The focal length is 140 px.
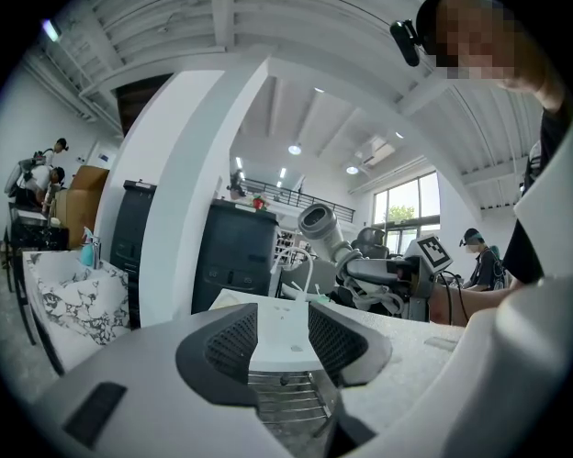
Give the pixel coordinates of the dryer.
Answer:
[321,224]

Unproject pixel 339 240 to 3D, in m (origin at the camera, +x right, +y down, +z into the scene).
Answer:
(0.101, 0.023, 0.256)

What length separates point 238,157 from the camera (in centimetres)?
593.5

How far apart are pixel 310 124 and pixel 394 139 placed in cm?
327.3

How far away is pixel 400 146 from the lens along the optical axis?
413.0 cm

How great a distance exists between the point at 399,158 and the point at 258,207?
6.28 meters

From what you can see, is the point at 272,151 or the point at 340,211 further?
the point at 340,211

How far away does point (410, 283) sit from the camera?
0.16 meters

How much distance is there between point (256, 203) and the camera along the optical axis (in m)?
0.91

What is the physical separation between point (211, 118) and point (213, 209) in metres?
0.56

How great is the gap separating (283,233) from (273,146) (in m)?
4.17

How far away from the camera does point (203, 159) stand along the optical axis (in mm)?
577

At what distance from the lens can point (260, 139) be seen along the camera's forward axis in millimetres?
5780

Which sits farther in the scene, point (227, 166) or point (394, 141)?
point (394, 141)

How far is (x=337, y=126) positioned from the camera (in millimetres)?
4471

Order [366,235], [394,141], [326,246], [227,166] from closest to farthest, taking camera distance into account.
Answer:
[326,246], [366,235], [227,166], [394,141]

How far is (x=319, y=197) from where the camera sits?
6832 millimetres

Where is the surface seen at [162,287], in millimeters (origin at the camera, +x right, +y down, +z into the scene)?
(-581, 273, 488)
